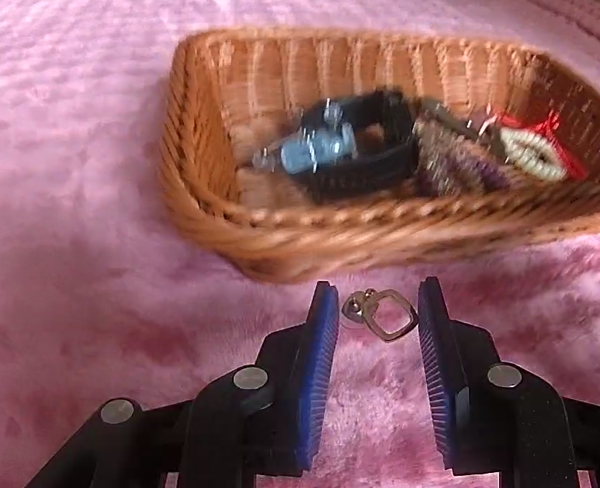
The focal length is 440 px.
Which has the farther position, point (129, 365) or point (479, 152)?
point (479, 152)

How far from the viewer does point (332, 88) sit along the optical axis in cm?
28.6

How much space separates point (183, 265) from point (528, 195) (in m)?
0.153

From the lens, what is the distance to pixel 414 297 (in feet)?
0.636

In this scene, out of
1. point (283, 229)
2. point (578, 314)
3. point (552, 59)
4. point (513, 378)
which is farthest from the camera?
point (552, 59)

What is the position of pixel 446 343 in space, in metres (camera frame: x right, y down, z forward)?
(0.031, 0.022, 0.090)

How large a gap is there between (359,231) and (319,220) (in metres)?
0.013

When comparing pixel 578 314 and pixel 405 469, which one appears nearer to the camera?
pixel 405 469

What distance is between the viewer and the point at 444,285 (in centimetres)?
20.0

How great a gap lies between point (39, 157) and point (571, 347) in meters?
0.316

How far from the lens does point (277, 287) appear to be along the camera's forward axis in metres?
0.195

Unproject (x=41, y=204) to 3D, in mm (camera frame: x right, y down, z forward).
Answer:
(-145, -16, 214)

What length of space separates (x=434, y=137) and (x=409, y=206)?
0.075 metres

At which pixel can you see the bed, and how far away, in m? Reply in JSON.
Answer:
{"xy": [22, 285], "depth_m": 0.177}

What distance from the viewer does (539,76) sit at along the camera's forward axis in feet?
0.965

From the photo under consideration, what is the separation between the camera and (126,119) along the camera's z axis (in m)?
0.278

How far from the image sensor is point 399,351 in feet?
0.574

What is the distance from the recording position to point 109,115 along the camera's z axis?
28.0cm
